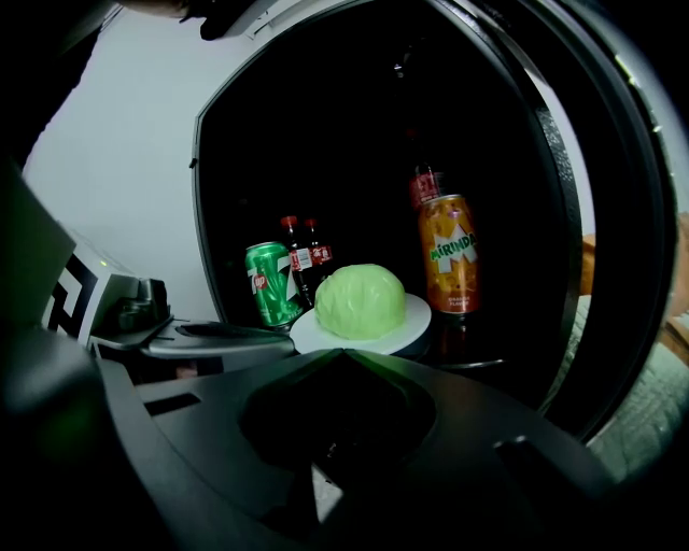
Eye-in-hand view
Input: Could you estimate how far point (470, 223) is from the camera, in m?
Output: 0.124 m.
Input: does the camera sit more than 0.25 m from the orange can
Yes or no?
Output: No.
